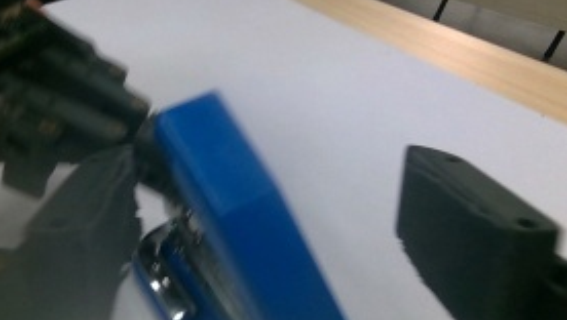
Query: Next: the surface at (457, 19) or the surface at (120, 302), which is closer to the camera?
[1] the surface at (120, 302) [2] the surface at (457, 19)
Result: 1
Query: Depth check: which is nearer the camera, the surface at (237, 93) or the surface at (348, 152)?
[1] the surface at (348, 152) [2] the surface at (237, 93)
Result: 1
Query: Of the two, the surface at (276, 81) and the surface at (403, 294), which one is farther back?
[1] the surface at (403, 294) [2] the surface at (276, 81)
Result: 2
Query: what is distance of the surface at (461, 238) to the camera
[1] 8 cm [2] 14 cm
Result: 1
